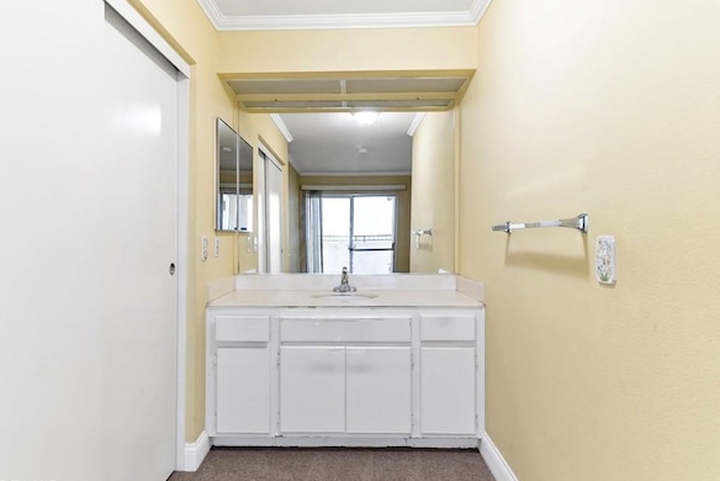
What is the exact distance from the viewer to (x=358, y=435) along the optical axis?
198 centimetres

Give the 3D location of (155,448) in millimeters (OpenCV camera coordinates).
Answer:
(-898, 911, 1639)

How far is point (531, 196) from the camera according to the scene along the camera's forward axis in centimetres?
147

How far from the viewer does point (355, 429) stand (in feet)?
6.43

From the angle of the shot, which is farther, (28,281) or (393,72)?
(393,72)

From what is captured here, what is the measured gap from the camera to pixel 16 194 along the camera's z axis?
893mm

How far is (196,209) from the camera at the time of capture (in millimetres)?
1838

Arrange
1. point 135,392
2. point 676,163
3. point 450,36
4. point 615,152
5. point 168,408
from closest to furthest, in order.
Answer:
point 676,163
point 615,152
point 135,392
point 168,408
point 450,36

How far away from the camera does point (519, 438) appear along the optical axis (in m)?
1.60

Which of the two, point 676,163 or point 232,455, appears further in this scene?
point 232,455

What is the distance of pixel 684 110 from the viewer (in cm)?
80

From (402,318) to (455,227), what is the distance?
79 centimetres

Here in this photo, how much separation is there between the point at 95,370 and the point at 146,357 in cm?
37

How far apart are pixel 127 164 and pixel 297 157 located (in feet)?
4.25

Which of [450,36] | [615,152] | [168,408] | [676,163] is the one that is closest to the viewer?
[676,163]

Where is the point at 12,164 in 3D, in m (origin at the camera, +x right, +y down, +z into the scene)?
(-0.84, -0.18, 0.88)

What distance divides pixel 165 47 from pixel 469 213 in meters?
1.77

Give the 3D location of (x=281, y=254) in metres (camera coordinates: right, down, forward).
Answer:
(-0.53, 0.09, 2.52)

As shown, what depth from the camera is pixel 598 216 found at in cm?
108

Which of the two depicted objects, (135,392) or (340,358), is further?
(340,358)

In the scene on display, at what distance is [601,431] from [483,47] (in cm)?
182

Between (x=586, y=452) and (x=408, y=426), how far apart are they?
0.98 m

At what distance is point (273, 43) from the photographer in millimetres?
2123
